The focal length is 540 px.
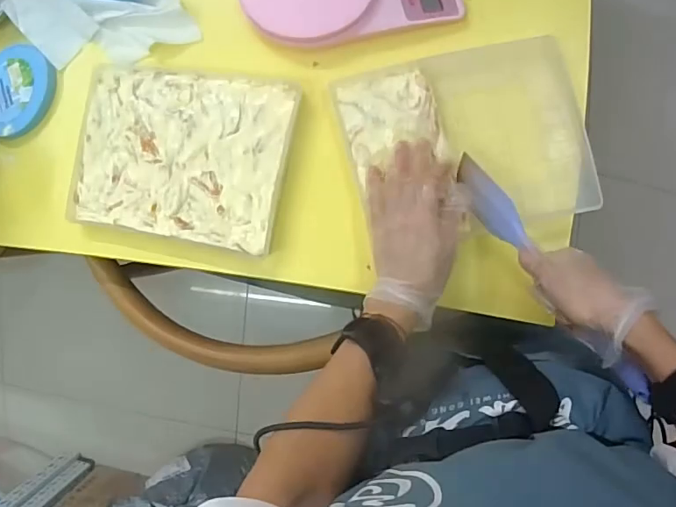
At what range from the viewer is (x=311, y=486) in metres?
0.344

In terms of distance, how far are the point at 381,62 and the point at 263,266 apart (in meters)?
0.247

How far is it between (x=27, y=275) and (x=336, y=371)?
147.5cm

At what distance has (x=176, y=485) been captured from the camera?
3.896ft

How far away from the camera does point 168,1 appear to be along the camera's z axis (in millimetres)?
547

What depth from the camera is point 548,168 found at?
1.713ft

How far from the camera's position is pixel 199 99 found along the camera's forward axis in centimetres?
52.7

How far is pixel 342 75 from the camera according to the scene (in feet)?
1.767

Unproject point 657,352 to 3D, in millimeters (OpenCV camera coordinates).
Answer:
(237, 63, 342)

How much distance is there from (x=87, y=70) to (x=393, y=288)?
42.3 cm

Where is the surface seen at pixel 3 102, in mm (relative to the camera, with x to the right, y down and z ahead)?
(-406, -206, 560)

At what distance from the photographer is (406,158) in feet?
1.649

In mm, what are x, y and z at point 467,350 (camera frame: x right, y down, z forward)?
(117, 84, 471)

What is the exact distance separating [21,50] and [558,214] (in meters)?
0.654

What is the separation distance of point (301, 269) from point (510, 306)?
0.219m

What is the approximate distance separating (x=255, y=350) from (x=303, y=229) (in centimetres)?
16.5

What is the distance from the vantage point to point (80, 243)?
22.56 inches

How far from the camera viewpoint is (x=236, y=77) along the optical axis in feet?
1.764
